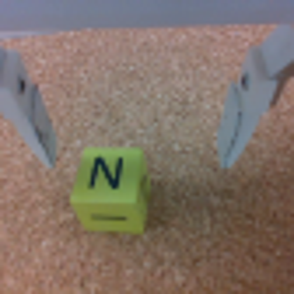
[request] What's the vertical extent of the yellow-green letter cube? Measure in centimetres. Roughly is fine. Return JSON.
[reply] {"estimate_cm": 3}
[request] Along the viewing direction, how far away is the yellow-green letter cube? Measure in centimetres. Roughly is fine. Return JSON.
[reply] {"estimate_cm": 19}
